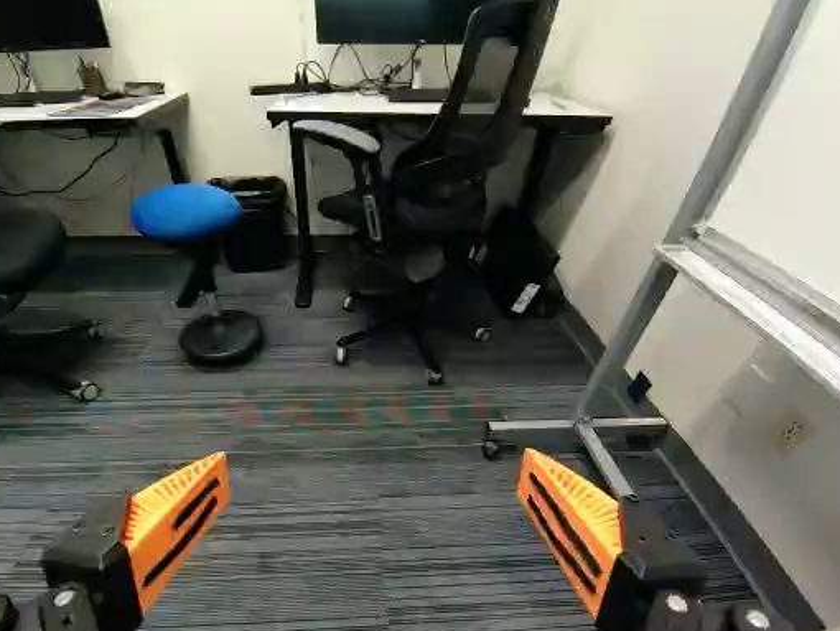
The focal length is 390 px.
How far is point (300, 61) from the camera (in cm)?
167.4
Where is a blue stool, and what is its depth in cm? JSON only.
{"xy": [186, 216], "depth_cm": 111.0}
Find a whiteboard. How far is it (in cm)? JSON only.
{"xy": [798, 203], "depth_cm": 56.7}
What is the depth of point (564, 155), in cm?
170.7
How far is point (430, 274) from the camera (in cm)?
142.4
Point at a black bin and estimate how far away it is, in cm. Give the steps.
Position in the image: (256, 244)
Opposite edges: (247, 177), (255, 271)
Span in pixels = √((255 - 247)² + (271 - 177)²) = 94 px
Physical span ≈ 45.7 cm
Distance from the camera = focal length · physical span / span in pixels = 390 · 45.7 / 94 = 189.6 cm
